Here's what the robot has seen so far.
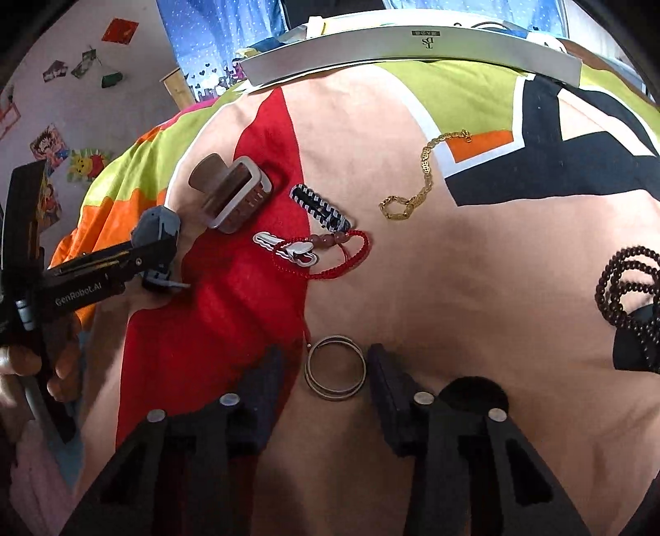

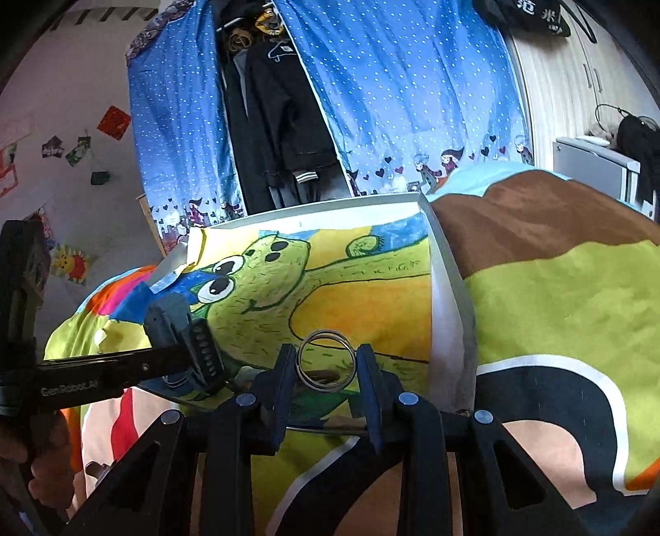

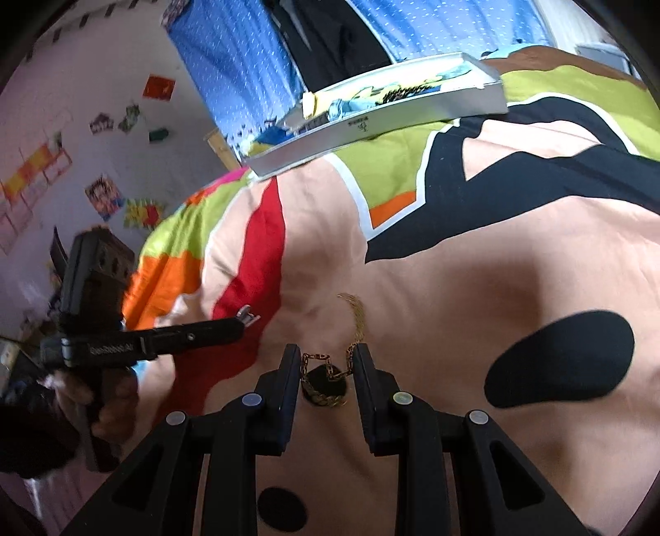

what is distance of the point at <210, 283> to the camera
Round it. That's 13 inches.
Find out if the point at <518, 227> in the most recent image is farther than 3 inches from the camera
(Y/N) Y
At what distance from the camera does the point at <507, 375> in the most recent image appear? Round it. Its depth is about 4 inches.
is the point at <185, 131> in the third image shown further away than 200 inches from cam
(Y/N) N
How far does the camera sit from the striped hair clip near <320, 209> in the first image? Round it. 7 inches, roughly.
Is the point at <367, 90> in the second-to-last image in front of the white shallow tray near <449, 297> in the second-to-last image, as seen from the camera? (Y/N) N
